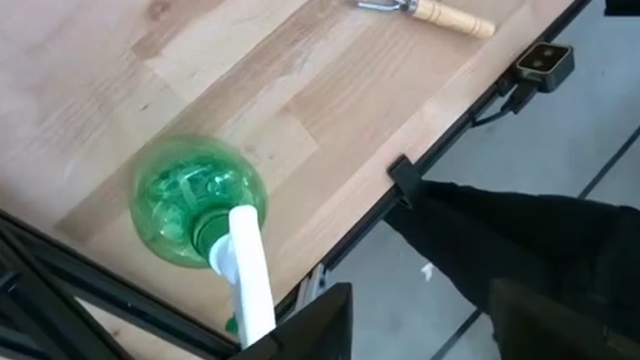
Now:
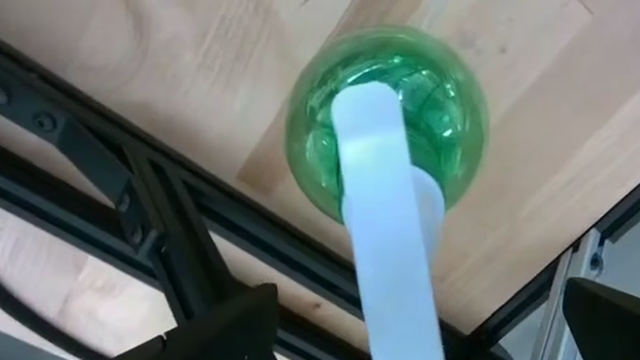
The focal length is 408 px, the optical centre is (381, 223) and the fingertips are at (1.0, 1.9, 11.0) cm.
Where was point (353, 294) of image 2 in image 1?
[158, 317]
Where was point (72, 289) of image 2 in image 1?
out of view
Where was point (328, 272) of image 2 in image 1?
[135, 301]
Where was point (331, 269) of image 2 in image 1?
[138, 298]
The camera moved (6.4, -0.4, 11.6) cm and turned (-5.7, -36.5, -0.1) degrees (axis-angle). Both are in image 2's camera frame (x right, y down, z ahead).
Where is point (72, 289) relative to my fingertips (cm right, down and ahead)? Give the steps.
In image 1: out of view, so can't triangulate
Depth ~ 25.1 cm
Right of the camera ~ -19.3 cm
Down from the camera ~ 4.1 cm
Offset = (right, down, depth) - fingertips = (-19.3, 4.1, 25.1) - (1.0, 1.9, 11.0) = (-20.3, 2.2, 14.1) cm
Between the fingers? no
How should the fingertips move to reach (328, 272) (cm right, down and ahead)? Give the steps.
In image 1: (135, 301)
Lens distortion: small
Corrected for the turn = (135, 301) rotated by (5.7, 36.5, 0.1) degrees = (421, 250)
Disparity in x = 421 - 328 = 93 px
Pixels from centre = 421 - 381 = 40 px
Depth = (focal length * move right - pixels from centre * move ahead) / disparity = (408 * 6.4 - 40 * 11.6) / 93 = (2611.2 - 464) / 93 = 2147.2 / 93 = 23.1 cm
Right of the camera = (x - centre x) * depth / focal length = (328 - 381) * 23.1 / 408 = -3.0 cm
Down from the camera = (y - centre y) * depth / focal length = (272 - 223) * 23.1 / 408 = 2.8 cm
Offset = (right, down, depth) - fingertips = (-3.0, 2.8, 23.1) - (1.0, 1.9, 11.0) = (-4.0, 0.9, 12.1) cm
Between the fingers? no
